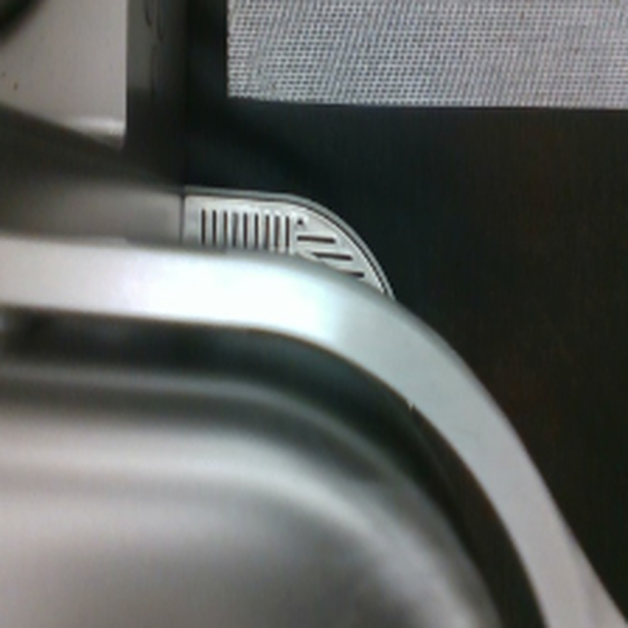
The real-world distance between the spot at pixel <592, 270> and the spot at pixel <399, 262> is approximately 11.1 centimetres.
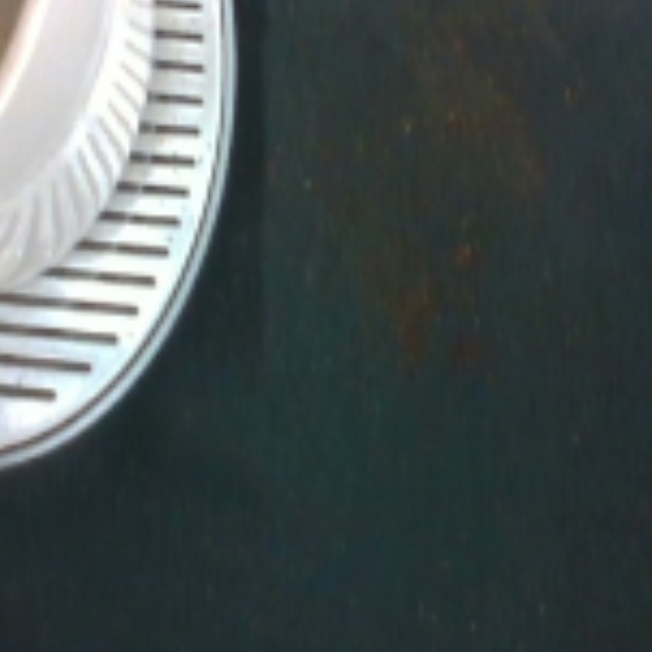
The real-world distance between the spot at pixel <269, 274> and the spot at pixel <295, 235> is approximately 1.1 centimetres.
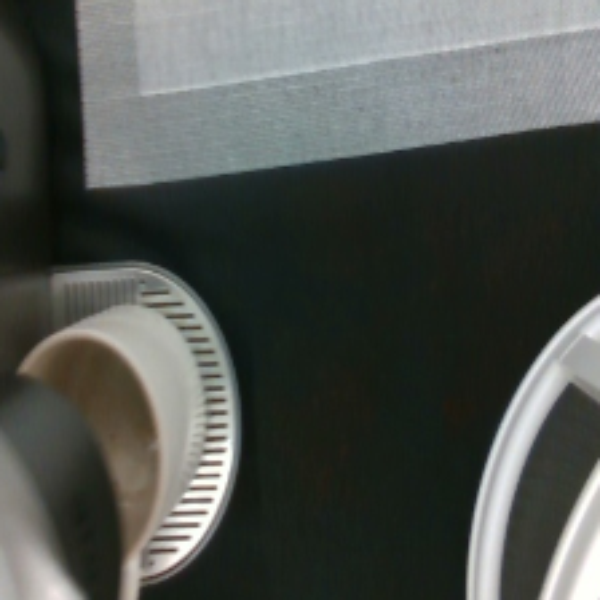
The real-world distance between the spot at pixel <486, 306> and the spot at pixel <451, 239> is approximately 3.9 centimetres.
